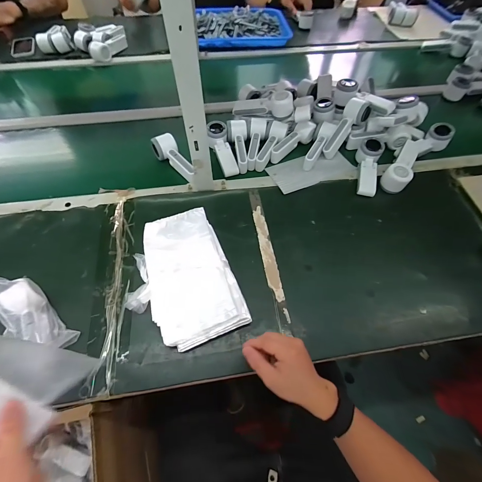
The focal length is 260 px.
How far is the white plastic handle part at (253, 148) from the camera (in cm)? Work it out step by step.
Edge pixels: (257, 117), (253, 170)
Real span ≈ 14.2 cm
Apparent span = √((257 − 253)² + (170 − 117)²) = 53 px
Depth = focal length × real span ÷ apparent span = 260 × 14.2 ÷ 53 = 69.7 cm
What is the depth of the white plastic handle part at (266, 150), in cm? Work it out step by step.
Edge pixels: (281, 122), (259, 171)
Real span ≈ 14.5 cm
Apparent span = √((281 − 259)² + (171 − 122)²) = 54 px
Depth = focal length × real span ÷ apparent span = 260 × 14.5 ÷ 54 = 69.8 cm
